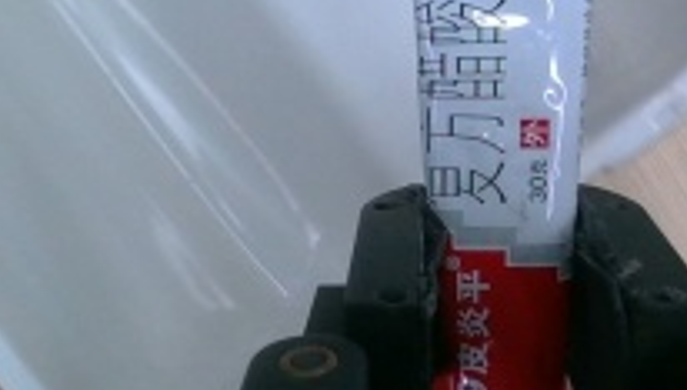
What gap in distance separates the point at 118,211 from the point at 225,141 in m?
0.05

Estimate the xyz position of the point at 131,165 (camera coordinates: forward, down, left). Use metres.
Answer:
(0.282, -0.011, 0.078)

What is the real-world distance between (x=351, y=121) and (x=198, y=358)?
0.352 feet

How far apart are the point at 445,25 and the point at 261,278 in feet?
0.68

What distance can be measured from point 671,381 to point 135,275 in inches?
9.49

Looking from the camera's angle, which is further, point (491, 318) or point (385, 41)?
point (385, 41)

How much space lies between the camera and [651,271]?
7.7 cm

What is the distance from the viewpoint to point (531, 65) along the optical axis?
7.7 centimetres

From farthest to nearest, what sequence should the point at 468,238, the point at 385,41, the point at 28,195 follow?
the point at 28,195
the point at 385,41
the point at 468,238

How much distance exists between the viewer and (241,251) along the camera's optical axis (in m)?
0.28

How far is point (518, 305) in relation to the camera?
0.09m

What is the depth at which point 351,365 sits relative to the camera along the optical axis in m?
0.07

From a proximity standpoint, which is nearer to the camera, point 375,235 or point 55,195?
point 375,235

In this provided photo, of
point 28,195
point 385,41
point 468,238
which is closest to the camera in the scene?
point 468,238

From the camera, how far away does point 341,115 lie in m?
0.27

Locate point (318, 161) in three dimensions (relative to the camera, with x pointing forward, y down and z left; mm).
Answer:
(269, -12, 8)

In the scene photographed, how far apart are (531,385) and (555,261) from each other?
1.7cm

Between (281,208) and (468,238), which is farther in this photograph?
(281,208)

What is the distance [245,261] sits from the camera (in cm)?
27.7

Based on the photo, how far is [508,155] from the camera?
8.2cm

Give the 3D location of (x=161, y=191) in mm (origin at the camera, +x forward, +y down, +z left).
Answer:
(281, -1, 66)

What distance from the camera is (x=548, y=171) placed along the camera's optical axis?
0.268 feet

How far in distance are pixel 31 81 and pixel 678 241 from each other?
245mm
